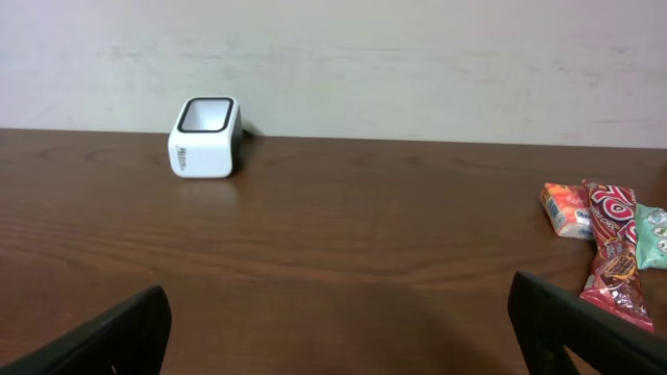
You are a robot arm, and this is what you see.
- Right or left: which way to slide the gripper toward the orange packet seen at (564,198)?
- Right for the orange packet seen at (564,198).
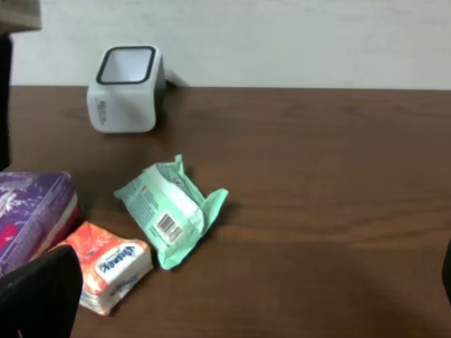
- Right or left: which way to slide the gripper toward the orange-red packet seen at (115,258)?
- Left for the orange-red packet seen at (115,258).
